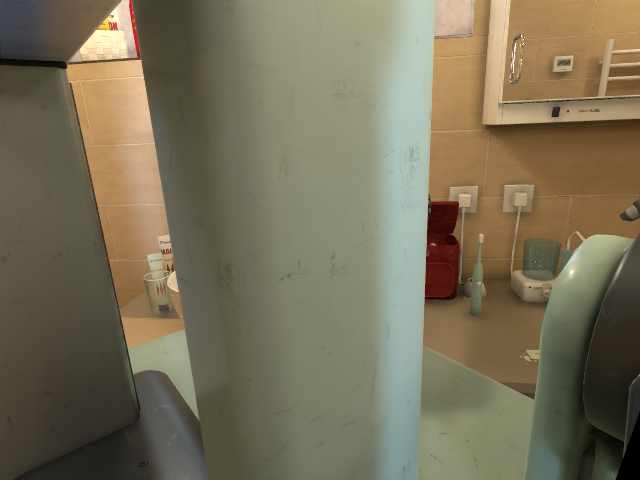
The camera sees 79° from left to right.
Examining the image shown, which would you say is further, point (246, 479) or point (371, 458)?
point (371, 458)

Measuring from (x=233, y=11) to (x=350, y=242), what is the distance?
86mm

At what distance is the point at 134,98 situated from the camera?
3.995 ft

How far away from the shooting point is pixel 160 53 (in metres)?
0.133

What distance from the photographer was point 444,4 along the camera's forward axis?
1.155 m

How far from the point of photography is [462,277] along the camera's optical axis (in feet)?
4.152

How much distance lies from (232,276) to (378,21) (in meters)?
0.104

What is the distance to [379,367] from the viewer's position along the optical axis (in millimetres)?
180

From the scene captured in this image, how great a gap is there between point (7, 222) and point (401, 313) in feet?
0.767

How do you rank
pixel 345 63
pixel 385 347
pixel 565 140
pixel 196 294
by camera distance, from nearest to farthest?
pixel 345 63 → pixel 196 294 → pixel 385 347 → pixel 565 140

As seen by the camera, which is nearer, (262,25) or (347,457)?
(262,25)

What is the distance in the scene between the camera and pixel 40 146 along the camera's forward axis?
233mm

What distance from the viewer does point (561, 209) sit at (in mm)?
1168

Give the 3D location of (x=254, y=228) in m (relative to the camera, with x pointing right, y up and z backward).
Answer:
(-0.021, 0.004, -0.126)

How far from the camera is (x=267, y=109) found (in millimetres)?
118

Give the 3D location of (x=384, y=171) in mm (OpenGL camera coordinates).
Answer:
(26, 28, -156)

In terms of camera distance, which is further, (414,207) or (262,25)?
(414,207)

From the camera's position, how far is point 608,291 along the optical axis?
0.153m

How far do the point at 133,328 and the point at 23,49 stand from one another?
38.20 inches

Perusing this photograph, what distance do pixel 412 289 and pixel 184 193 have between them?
0.110 metres

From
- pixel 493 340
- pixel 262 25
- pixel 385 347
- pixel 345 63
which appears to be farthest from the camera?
pixel 493 340

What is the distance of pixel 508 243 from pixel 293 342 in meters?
1.230

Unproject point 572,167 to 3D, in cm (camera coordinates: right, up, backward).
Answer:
(73.7, 21.2, -113.1)
